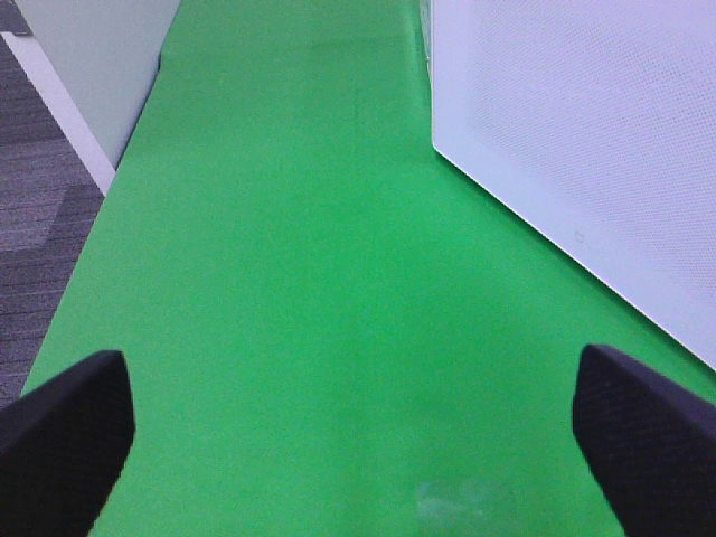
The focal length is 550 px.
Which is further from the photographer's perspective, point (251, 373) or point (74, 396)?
point (251, 373)

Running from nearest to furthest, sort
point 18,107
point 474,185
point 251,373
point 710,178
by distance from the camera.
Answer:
point 710,178, point 251,373, point 474,185, point 18,107

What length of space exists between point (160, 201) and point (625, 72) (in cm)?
43.5

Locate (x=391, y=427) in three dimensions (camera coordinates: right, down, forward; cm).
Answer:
(2.4, 12.7, 38.4)

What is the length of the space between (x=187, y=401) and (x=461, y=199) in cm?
29.5

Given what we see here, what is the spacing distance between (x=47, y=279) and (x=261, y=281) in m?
1.516

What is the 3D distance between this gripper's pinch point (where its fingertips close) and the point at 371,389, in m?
0.293

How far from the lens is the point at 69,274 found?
1764 mm

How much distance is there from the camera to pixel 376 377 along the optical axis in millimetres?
410

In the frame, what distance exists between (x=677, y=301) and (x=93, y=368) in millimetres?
377

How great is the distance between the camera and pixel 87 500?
102 millimetres

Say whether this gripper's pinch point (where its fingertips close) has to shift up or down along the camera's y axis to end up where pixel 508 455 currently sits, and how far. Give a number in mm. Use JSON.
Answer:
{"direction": "down", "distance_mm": 107}

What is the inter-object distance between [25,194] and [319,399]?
201.2cm

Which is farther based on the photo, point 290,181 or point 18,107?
point 18,107

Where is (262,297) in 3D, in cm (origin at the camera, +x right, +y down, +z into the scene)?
(-8.0, 4.5, 47.1)

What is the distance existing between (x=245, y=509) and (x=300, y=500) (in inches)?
1.41

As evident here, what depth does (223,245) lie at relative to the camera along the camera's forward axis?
20.27 inches

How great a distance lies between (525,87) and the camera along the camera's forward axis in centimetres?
39.4

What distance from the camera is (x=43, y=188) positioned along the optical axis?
6.627ft

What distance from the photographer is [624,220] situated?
14.84 inches

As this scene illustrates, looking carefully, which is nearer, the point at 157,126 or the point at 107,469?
the point at 107,469

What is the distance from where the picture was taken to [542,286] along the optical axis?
446 mm

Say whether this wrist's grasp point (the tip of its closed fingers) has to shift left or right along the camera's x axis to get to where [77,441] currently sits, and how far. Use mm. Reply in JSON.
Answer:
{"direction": "left", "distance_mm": 49}

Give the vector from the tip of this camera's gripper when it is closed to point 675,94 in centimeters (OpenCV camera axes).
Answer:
(17.1, -11.2, 17.8)

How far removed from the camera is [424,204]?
521mm

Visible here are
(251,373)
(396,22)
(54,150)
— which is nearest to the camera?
(251,373)

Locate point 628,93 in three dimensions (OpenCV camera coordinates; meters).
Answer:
(0.158, -0.088, 0.324)
